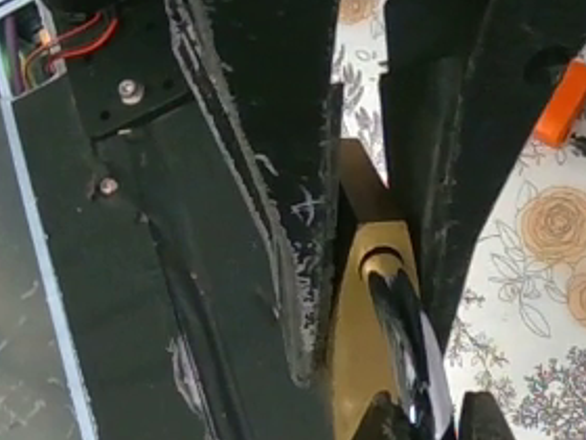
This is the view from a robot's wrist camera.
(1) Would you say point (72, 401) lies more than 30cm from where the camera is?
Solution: Yes
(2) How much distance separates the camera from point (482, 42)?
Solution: Approximately 12.7cm
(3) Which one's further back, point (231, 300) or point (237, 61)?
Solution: Point (231, 300)
